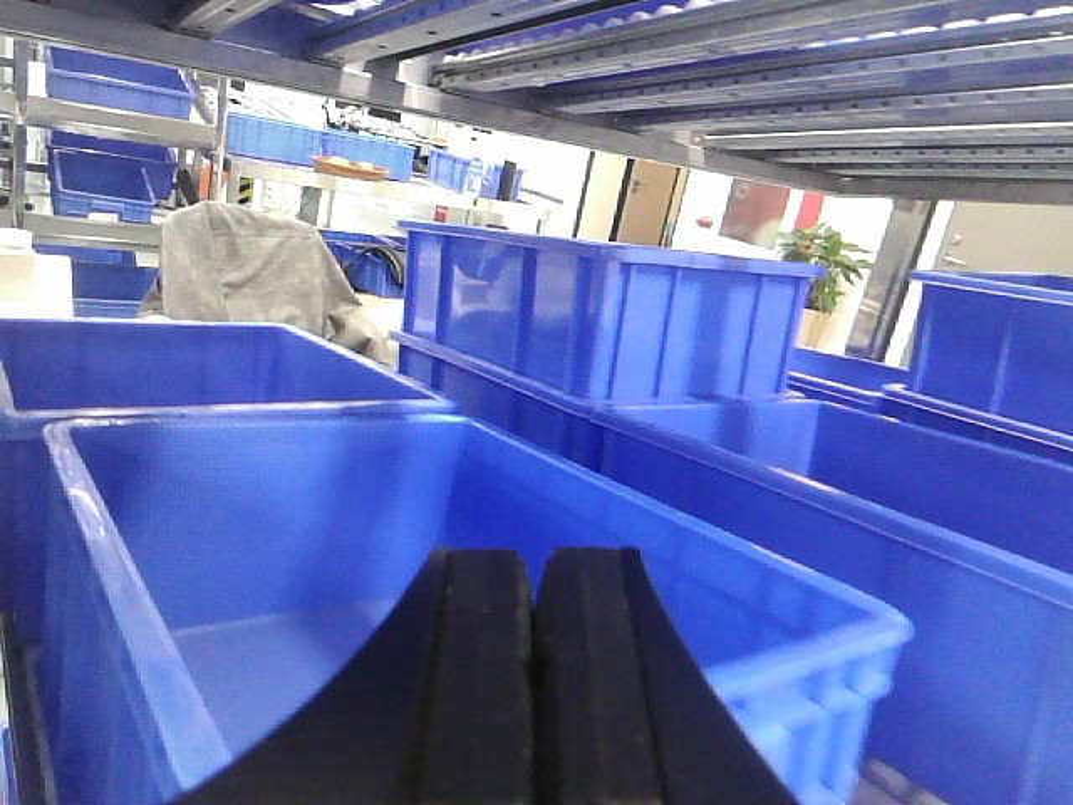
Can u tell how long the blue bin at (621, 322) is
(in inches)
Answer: 19 inches.
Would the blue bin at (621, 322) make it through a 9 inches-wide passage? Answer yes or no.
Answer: Yes.
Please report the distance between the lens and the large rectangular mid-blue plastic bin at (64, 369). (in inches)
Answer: 37 inches.
